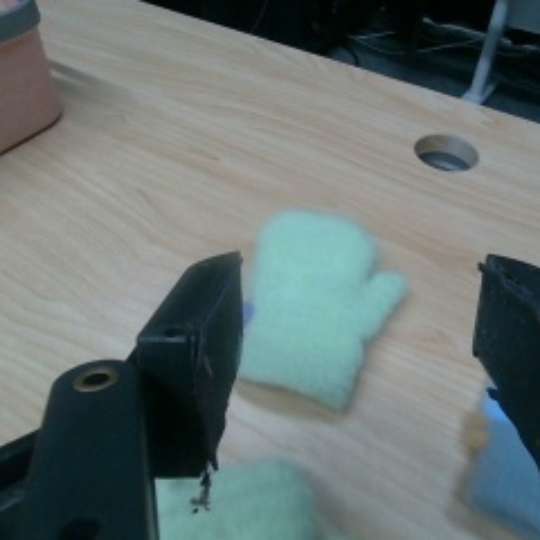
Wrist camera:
Q1. the green mitten at (x=325, y=302) how wide
Use m. A rough figure will do. Tell me briefly.
A1. 0.07 meters or so.

